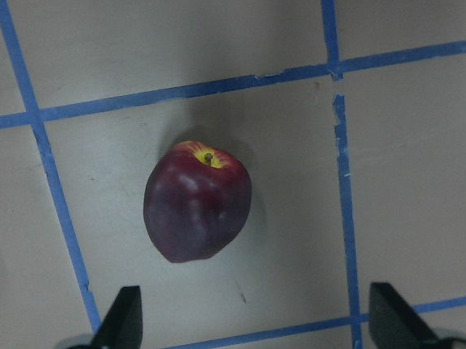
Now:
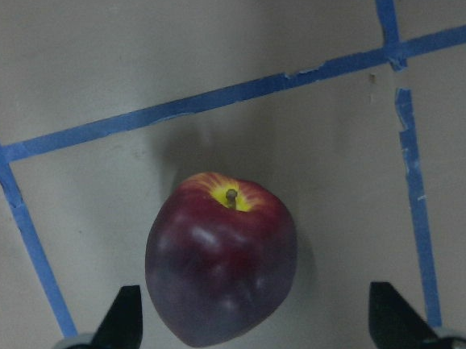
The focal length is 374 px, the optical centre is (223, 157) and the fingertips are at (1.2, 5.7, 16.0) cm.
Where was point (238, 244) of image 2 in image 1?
[210, 188]
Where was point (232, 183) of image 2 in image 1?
[210, 149]
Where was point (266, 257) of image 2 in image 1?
[229, 198]
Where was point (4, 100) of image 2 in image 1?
[45, 75]
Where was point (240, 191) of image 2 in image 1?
[215, 155]
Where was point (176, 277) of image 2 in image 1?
[166, 207]
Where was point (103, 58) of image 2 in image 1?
[123, 51]
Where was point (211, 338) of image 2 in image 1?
[185, 254]
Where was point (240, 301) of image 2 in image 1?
[208, 225]
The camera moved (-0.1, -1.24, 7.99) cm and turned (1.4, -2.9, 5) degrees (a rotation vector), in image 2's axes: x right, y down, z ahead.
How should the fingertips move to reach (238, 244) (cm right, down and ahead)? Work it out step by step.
In image 1: (210, 188)
Lens distortion: small
With the camera's turn undone = (210, 188) rotated by (-1.4, 2.9, -5) degrees = (232, 197)
Shift in y = 197 − 244 = -47 px
Pixels from centre = 197 − 157 = 40 px
Depth = (focal length × move down − pixels from centre × move ahead) / shift = (374 × (-1.24) − 40 × 7.99) / (-47) = (-463.76 − 319.6) / (-47) = -783.36 / (-47) = 16.7 cm
Right of the camera = (x − centre x) × depth / focal length = (238 − 223) × 16.7 / 374 = 0.7 cm
Down from the camera = (y − centre y) × depth / focal length = (244 − 157) × 16.7 / 374 = 3.9 cm
From the fingertips = (right, down, depth) − fingertips = (0.7, 3.9, 16.7) − (1.2, 5.7, 16.0) = (-0.5, -1.8, 0.7) cm
Between the fingers? no
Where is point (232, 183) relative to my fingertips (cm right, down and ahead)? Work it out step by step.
In image 1: (210, 149)
Lens distortion: small
With the camera's turn undone = (210, 149) rotated by (-1.4, 2.9, -5) degrees = (229, 158)
Shift in y = 158 − 183 = -25 px
Pixels from centre = 158 − 157 = 1 px
Depth = (focal length × move down − pixels from centre × move ahead) / shift = (374 × (-1.24) − 1 × 7.99) / (-25) = (-463.76 − 7.99) / (-25) = -471.75 / (-25) = 18.9 cm
Right of the camera = (x − centre x) × depth / focal length = (232 − 223) × 18.9 / 374 = 0.5 cm
Down from the camera = (y − centre y) × depth / focal length = (183 − 157) × 18.9 / 374 = 1.3 cm
From the fingertips = (right, down, depth) − fingertips = (0.5, 1.3, 18.9) − (1.2, 5.7, 16.0) = (-0.7, -4.4, 2.9) cm
Between the fingers? no
